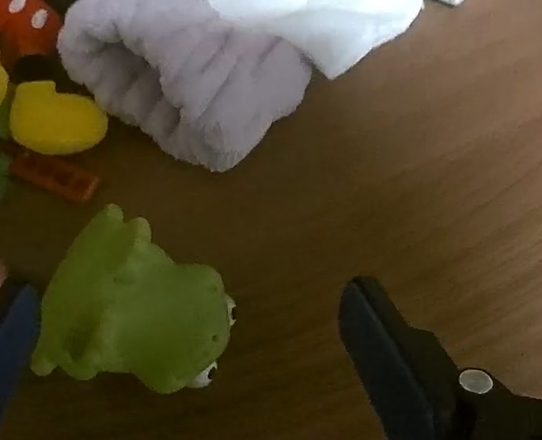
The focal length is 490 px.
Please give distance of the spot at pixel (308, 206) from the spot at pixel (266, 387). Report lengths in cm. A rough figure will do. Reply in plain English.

Straight-line distance, the spot at pixel (308, 206) to the spot at pixel (266, 387): 6 cm.

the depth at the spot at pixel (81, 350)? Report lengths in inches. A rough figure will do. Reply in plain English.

From the lens, the spot at pixel (81, 350) is about 5 in away.

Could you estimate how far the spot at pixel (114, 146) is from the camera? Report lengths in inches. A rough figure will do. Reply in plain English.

The spot at pixel (114, 146) is at a depth of 7 in.

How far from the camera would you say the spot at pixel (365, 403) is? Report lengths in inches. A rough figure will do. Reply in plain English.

The distance from the camera to the spot at pixel (365, 403) is 5 in.

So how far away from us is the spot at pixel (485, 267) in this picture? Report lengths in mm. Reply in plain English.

From where the picture was taken, the spot at pixel (485, 267) is about 148 mm away.

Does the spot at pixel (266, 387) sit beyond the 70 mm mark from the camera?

Yes.

